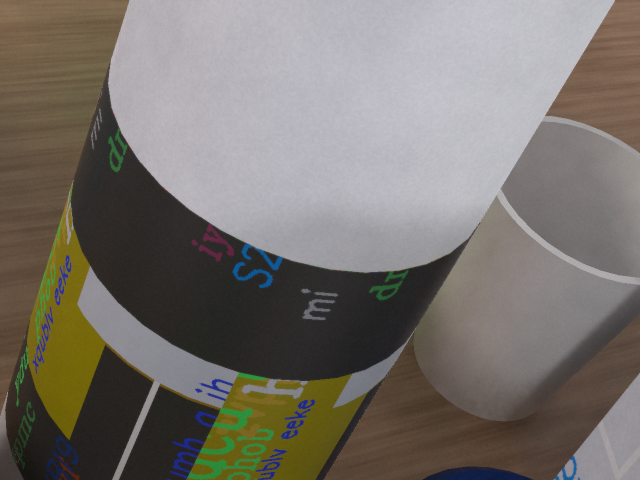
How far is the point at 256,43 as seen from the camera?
0.237 meters

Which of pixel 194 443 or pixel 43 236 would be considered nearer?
pixel 194 443

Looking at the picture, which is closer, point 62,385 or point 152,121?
point 152,121

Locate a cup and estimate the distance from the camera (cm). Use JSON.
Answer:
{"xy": [532, 290], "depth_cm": 42.1}

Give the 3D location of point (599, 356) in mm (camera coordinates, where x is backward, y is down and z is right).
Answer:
(-517, 45, 107)

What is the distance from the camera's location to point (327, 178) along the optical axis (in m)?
0.250

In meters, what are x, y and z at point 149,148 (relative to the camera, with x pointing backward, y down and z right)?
(-0.265, -0.018, -0.033)

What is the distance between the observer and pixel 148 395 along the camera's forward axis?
299mm

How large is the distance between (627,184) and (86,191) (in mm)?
233

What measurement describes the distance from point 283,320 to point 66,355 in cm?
6.3

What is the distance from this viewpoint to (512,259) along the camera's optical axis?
0.419 meters

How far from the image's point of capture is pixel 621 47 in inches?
27.09

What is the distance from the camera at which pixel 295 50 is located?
234 mm

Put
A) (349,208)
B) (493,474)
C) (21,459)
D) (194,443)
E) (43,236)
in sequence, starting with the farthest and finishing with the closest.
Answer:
(43,236) > (493,474) > (21,459) > (194,443) > (349,208)

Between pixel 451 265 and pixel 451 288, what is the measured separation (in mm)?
160

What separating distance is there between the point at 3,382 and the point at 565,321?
0.576 feet

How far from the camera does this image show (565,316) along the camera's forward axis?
424 millimetres

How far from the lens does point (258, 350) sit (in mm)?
283
